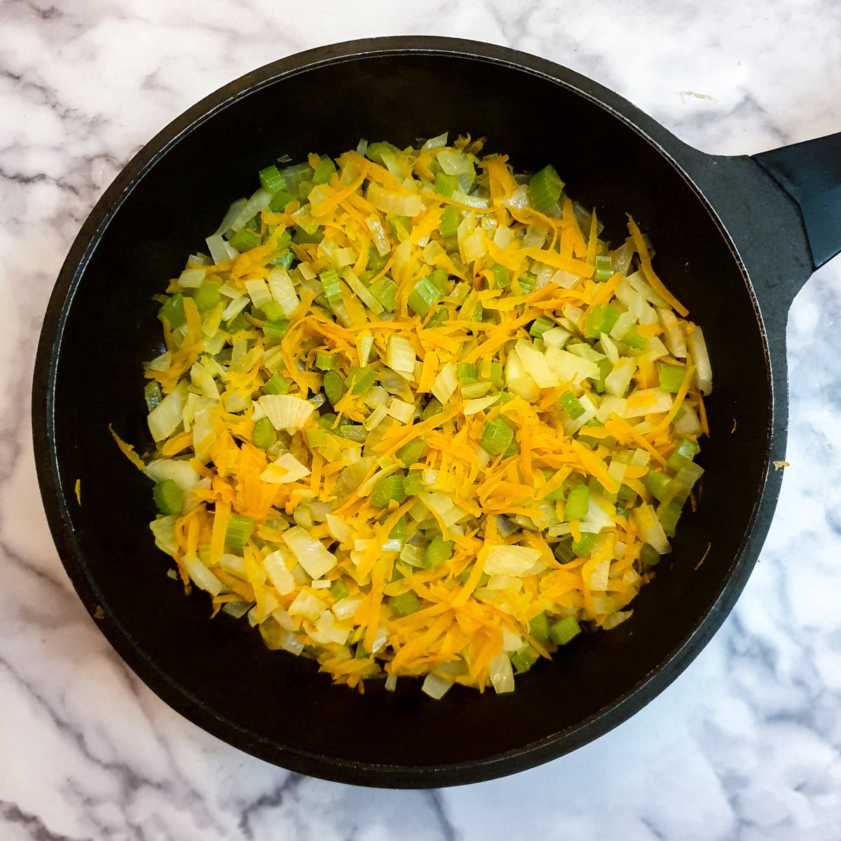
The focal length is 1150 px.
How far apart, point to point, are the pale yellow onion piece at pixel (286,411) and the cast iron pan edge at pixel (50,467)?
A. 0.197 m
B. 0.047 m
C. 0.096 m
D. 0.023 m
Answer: C
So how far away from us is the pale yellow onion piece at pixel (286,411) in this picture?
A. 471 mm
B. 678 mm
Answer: A
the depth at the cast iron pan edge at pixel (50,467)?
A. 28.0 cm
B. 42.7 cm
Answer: B
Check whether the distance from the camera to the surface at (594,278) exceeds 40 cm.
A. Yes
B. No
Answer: A
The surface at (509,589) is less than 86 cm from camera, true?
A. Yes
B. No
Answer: A
